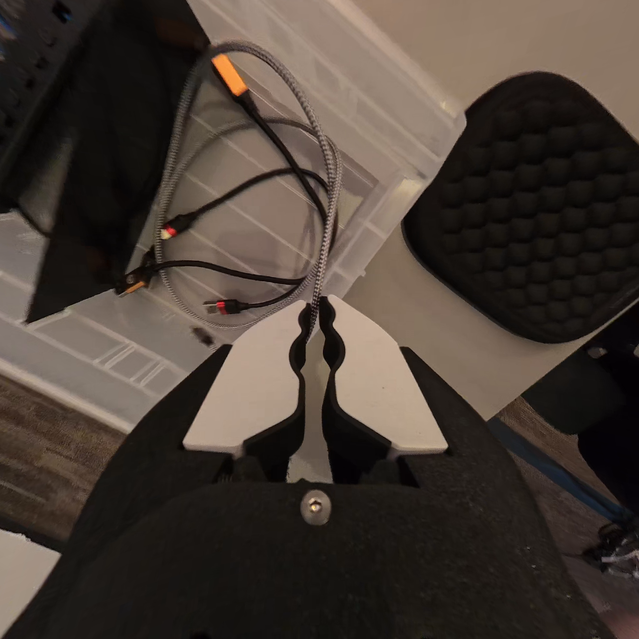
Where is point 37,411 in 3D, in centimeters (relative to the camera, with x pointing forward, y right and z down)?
(128.5, -135.1, 44.1)

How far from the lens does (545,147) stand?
6.48 inches

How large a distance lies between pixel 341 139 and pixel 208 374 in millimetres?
159

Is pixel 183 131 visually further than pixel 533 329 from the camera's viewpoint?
No

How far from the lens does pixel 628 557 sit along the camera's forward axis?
1454 mm

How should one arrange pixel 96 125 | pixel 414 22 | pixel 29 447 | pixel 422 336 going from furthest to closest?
pixel 29 447 > pixel 422 336 > pixel 414 22 > pixel 96 125

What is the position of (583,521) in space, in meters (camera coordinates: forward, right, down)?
(1.447, 1.428, 1.090)

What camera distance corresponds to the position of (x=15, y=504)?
1563 mm

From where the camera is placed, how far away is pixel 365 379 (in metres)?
0.082

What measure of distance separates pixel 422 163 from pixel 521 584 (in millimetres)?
149

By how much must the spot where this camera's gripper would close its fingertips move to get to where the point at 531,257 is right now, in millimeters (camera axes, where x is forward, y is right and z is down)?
(44, 150, -35)

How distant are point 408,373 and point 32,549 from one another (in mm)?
2630

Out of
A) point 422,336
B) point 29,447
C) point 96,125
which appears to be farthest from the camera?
point 29,447

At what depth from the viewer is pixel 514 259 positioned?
189mm

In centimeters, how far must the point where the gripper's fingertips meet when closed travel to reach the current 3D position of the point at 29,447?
204.7

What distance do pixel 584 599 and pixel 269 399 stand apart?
0.226ft

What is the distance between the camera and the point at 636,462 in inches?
15.53

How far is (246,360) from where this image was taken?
88 mm

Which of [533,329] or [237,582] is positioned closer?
[237,582]

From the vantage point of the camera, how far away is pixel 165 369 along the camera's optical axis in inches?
7.75

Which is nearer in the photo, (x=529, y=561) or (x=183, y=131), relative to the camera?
(x=529, y=561)

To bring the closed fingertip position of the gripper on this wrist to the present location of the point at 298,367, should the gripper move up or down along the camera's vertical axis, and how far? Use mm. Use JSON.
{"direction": "down", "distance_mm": 27}

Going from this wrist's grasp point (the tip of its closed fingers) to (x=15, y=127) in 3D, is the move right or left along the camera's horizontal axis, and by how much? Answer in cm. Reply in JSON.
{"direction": "left", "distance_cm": 18.3}

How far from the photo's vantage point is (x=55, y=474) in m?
1.448

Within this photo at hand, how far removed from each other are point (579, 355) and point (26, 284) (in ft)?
1.835

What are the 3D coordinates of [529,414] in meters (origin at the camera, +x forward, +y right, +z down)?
(1.195, 0.935, 0.423)

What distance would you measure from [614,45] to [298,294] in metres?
0.246
